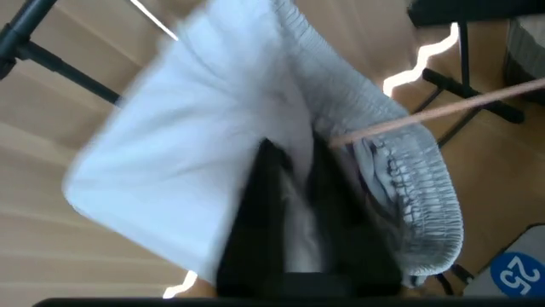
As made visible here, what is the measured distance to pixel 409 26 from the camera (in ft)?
3.491

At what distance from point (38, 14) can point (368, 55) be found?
1008mm

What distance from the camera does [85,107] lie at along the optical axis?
2.329 ft

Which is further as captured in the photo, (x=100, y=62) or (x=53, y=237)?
(x=53, y=237)

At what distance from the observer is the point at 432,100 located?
1171mm

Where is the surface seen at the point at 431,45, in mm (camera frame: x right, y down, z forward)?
(692, -454, 1201)

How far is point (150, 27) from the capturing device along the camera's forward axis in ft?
2.173

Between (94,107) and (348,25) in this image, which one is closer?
(94,107)

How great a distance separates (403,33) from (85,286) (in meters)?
1.616

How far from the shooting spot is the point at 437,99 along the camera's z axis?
1.167 metres

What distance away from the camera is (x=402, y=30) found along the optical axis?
1.068 metres

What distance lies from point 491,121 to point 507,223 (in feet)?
1.219

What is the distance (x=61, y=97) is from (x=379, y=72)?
43.38 inches

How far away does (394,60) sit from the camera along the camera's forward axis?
3.843 ft

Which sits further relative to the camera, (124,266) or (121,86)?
(124,266)

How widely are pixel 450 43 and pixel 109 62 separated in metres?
1.326

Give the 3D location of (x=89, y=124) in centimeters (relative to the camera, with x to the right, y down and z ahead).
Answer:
(-47.5, -7.3, 74.0)

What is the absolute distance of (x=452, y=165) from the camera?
103.8 centimetres

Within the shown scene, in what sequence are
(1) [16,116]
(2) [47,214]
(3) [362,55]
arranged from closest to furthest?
(1) [16,116] < (2) [47,214] < (3) [362,55]

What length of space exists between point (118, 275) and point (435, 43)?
1.684 m

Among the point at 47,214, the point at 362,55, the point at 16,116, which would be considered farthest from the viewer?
the point at 362,55

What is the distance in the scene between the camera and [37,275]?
0.978m

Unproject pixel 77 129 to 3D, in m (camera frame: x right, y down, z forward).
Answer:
(-0.500, -0.058, 0.726)
